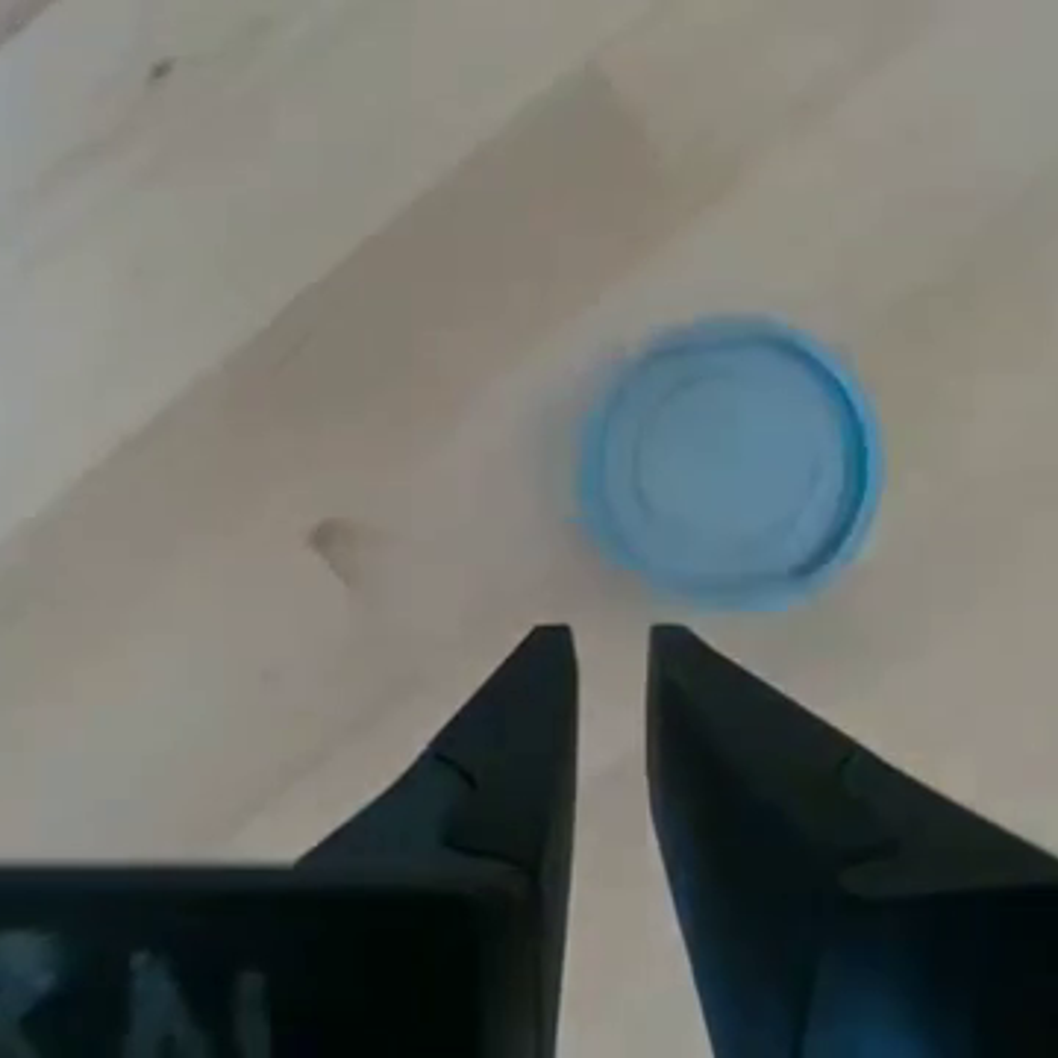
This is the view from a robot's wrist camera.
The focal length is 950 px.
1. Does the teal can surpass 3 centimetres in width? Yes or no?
yes
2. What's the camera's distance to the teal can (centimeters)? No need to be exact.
22 centimetres
